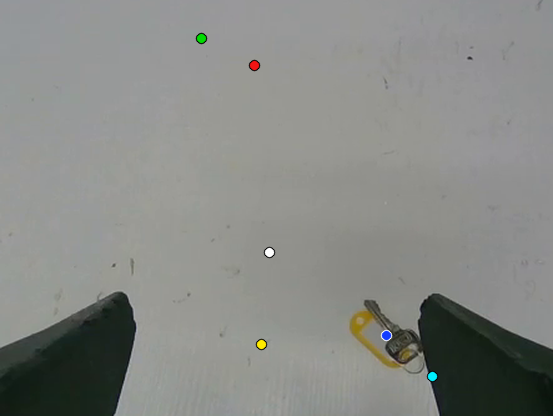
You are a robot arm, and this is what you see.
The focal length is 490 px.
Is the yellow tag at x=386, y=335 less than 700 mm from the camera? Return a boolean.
true
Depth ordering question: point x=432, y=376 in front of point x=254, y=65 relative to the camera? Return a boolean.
true
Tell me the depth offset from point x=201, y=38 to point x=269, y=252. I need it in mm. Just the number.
-103
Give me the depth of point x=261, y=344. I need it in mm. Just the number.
353
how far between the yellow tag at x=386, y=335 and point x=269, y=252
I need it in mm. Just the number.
109
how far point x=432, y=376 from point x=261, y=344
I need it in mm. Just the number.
231
